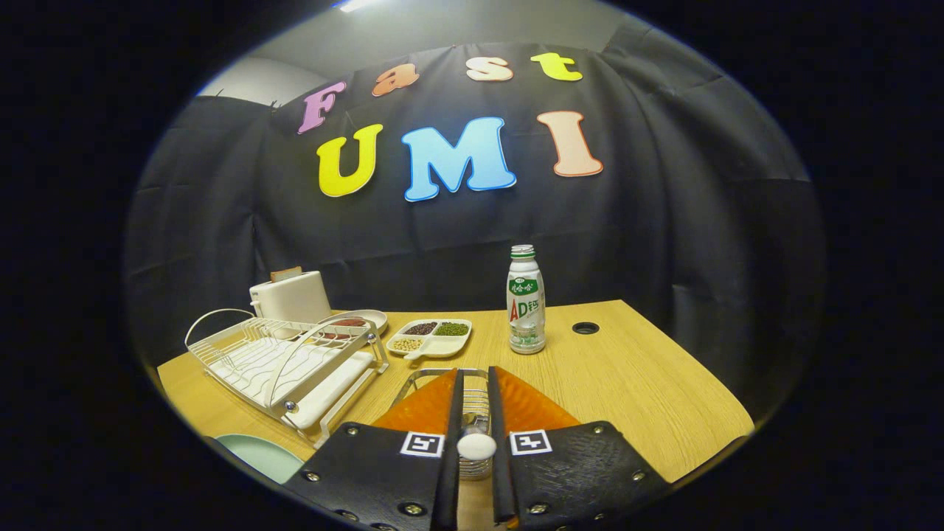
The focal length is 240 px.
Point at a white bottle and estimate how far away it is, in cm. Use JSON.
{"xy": [526, 281], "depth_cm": 35.3}
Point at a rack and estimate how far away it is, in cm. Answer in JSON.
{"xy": [293, 367], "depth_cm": 30.7}
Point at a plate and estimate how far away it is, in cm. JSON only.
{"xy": [440, 345], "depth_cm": 42.1}
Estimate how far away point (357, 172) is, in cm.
67.2
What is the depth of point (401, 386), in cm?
30.6
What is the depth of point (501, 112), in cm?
61.1
